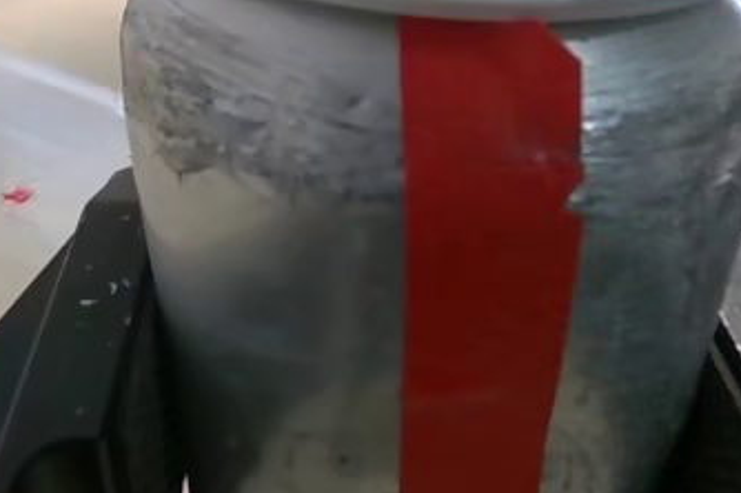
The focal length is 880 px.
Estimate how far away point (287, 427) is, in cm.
6.2
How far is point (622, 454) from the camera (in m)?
0.062
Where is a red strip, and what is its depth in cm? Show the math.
Pixel: (489, 87)
Edge pixels: (406, 336), (564, 338)
Size in pixels = √((564 - 406)² + (338 - 336)²) = 158 px
Actual size ≈ 1.0 cm
Distance = focal length · actual size / size in pixels = 880 · 1.0 / 158 = 5.6 cm
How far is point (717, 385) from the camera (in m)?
0.062
